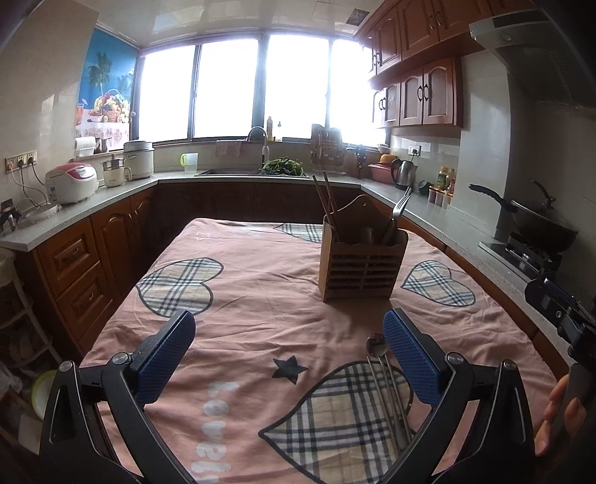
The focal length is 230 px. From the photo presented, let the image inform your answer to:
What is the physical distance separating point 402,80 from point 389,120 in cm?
37.1

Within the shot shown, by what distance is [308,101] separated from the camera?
6.313 feet

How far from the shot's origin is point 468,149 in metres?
0.792

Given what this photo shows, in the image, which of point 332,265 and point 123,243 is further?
point 123,243

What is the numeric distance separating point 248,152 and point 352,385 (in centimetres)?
195.6

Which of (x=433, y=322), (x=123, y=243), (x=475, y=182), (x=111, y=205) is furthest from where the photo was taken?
(x=123, y=243)

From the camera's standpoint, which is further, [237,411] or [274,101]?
[274,101]

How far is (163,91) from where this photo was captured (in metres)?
1.757

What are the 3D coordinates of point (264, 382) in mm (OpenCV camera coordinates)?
(-27, 170, 245)

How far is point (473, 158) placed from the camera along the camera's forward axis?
763 millimetres

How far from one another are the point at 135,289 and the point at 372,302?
46.8 centimetres

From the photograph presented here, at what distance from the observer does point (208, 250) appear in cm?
56.2

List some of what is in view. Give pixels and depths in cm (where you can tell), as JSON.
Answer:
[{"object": "table", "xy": [261, 283], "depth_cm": 44.8}, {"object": "rice cooker", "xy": [71, 182]}, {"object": "wok", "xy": [536, 223]}, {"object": "kettle", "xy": [404, 173], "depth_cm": 148.6}, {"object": "kitchen counter", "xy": [112, 190], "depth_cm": 110.1}, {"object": "wooden utensil holder", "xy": [361, 263], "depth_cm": 38.5}]

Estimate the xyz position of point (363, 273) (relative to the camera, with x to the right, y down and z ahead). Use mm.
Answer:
(137, 52, 395)

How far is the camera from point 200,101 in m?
1.866

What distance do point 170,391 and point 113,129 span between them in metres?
2.348

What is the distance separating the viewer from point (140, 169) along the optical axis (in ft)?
4.651

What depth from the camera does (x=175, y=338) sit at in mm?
86
